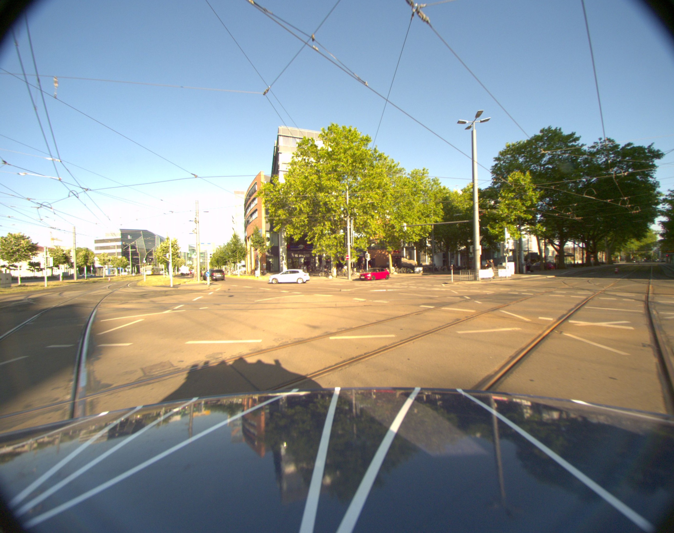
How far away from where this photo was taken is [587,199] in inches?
1368

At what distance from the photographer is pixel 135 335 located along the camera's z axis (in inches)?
244

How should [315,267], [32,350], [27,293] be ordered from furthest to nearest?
[315,267] > [27,293] > [32,350]

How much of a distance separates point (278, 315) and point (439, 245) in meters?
50.9

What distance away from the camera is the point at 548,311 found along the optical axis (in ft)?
26.4

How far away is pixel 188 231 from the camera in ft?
85.5

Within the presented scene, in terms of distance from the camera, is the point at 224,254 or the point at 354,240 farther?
the point at 224,254

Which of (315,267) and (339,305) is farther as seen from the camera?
(315,267)

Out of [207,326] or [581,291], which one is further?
[581,291]

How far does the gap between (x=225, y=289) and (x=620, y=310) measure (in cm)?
2124

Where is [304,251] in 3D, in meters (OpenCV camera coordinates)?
(-8.01, -4.22, 56.30)

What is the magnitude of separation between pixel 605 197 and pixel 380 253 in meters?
47.5

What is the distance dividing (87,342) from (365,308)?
26.2ft

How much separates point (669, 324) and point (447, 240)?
50598mm

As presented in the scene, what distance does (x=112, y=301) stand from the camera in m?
13.0

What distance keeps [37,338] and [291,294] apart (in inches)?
372

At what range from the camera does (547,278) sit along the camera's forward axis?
23.4 metres

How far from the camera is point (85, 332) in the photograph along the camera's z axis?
6.77 metres

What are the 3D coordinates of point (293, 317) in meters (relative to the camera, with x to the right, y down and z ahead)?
(-1.49, 1.60, 7.82)

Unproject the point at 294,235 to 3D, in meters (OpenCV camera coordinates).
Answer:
(-6.50, -5.01, 34.91)

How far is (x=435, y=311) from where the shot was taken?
8527 mm

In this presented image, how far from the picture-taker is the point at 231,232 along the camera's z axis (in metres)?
43.9

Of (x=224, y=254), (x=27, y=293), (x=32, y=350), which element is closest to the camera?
(x=32, y=350)
